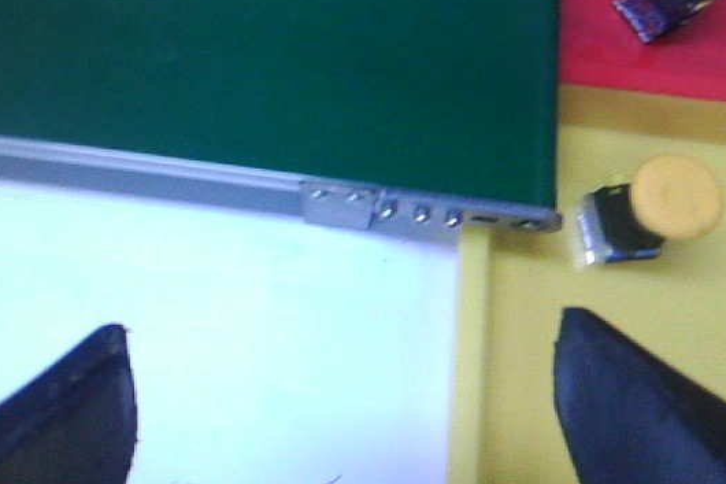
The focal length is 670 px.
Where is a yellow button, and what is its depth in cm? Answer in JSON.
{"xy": [676, 189], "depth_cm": 28.3}
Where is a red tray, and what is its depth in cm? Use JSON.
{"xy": [723, 56], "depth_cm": 38.2}
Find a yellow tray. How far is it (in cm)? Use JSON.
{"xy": [703, 303], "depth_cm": 34.3}
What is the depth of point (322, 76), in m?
0.30
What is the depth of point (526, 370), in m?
0.33
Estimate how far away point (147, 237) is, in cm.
35.0
